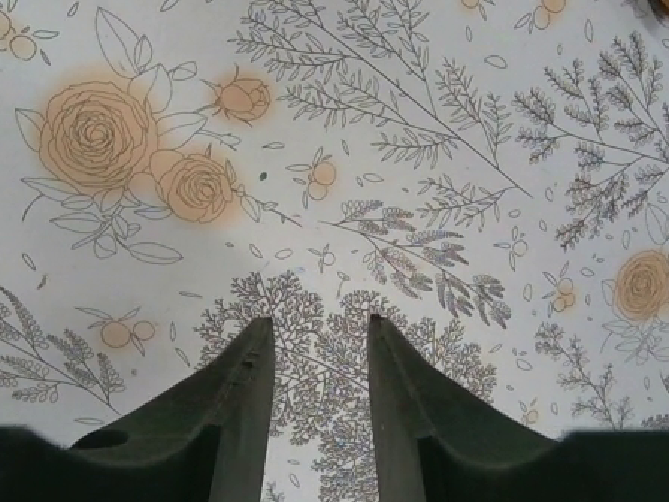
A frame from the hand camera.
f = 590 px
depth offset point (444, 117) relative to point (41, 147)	1.9 inches.
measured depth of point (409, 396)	3.6 inches.
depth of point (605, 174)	11.5 inches.
